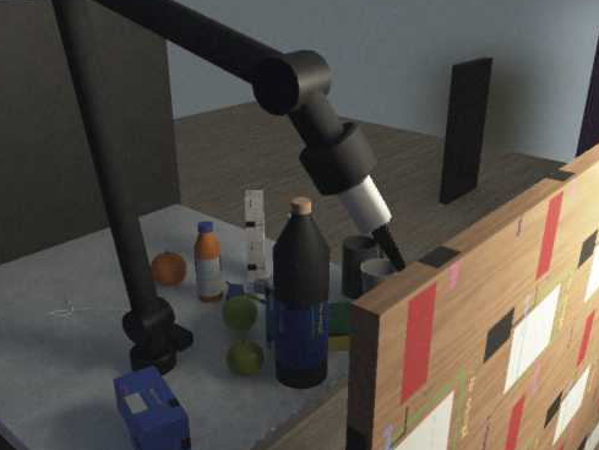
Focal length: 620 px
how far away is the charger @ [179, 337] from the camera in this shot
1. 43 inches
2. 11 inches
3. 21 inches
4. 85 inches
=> 1
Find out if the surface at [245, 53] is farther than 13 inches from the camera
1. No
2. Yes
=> 2
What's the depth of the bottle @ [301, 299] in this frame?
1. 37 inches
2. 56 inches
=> 1
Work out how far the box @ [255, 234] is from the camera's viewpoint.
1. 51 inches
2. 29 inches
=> 1
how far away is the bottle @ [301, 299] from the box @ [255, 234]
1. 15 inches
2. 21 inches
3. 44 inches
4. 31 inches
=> 1
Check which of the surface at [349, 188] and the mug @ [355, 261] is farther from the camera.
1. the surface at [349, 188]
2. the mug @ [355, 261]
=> 2
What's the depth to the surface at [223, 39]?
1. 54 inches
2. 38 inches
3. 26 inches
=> 3
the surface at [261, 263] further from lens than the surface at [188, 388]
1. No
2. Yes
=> 2
